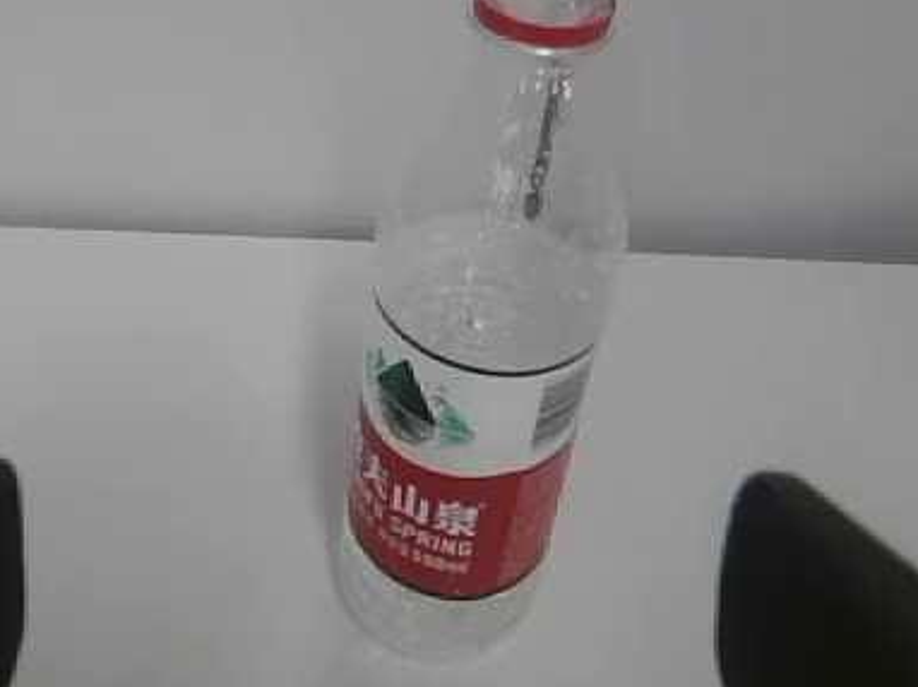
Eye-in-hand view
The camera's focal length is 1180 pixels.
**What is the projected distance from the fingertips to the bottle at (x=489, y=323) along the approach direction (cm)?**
About 15.5 cm

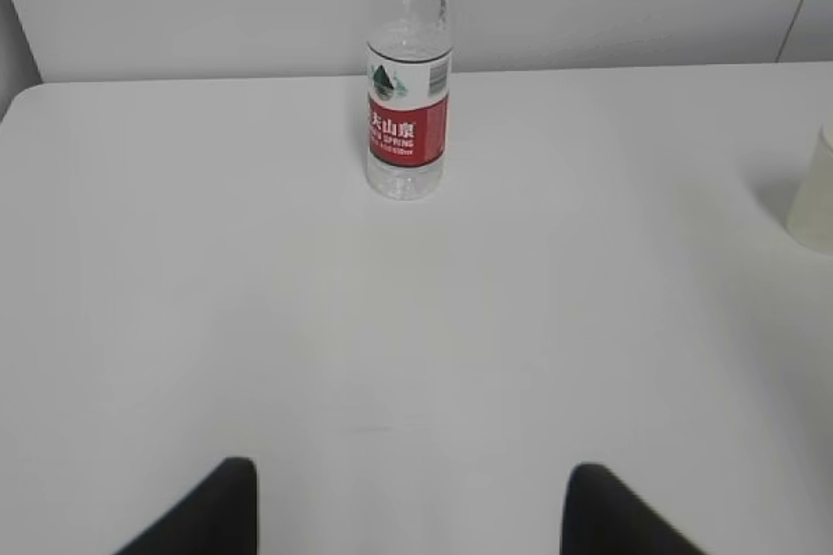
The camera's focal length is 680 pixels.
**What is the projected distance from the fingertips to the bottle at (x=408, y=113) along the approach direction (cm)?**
About 41.4 cm

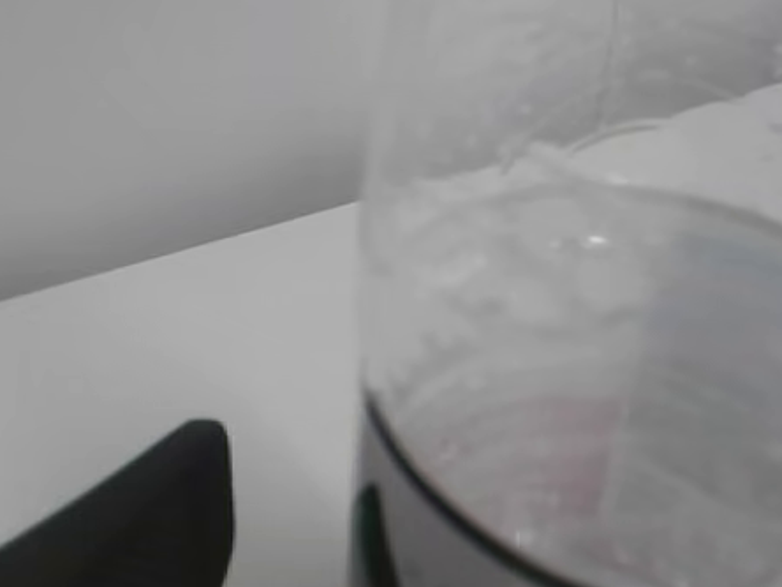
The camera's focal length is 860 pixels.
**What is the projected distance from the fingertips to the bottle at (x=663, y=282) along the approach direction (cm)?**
About 21.1 cm

